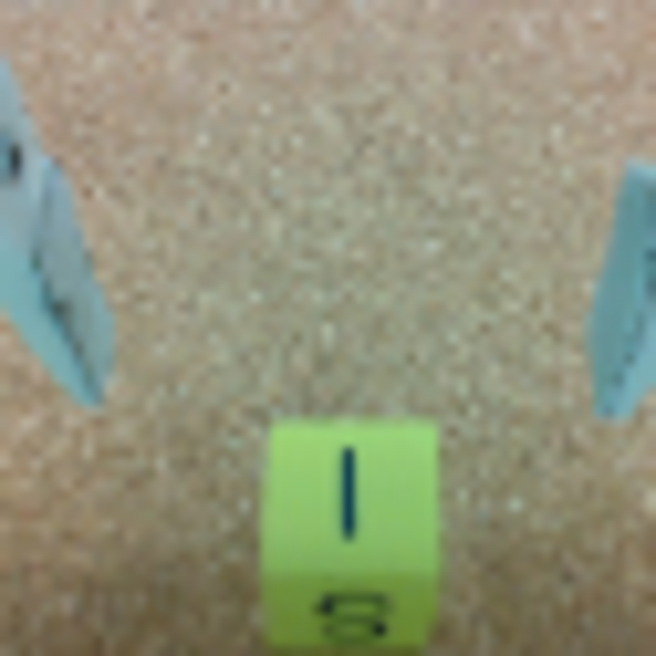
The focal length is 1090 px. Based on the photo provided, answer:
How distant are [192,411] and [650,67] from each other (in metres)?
0.190

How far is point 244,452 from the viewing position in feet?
0.834

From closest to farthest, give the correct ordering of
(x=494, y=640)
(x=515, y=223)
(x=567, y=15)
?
(x=494, y=640) → (x=515, y=223) → (x=567, y=15)

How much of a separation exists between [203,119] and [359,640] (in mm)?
171

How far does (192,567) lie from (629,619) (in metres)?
0.093

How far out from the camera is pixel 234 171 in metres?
0.314

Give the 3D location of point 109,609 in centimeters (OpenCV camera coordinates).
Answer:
(-4.5, 5.9, 23.0)

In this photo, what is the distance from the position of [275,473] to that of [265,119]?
5.95 inches

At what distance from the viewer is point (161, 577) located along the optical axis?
0.234 m

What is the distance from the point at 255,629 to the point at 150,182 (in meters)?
0.138

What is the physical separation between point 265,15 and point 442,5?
0.059 metres

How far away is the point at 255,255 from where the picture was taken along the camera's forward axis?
0.963 feet

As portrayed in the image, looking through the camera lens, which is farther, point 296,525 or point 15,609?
point 15,609

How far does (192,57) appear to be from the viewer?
34.6 cm

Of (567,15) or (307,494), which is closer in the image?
(307,494)

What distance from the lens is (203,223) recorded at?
0.987ft

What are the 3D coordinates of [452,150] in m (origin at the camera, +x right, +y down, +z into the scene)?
(0.037, -0.052, 0.322)

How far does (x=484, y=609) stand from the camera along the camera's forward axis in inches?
9.05

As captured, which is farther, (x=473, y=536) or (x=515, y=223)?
(x=515, y=223)

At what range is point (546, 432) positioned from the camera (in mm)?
259

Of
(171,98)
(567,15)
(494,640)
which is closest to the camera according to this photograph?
(494,640)

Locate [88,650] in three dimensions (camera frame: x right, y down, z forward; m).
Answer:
(-0.048, 0.065, 0.224)

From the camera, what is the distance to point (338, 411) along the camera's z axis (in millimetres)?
262
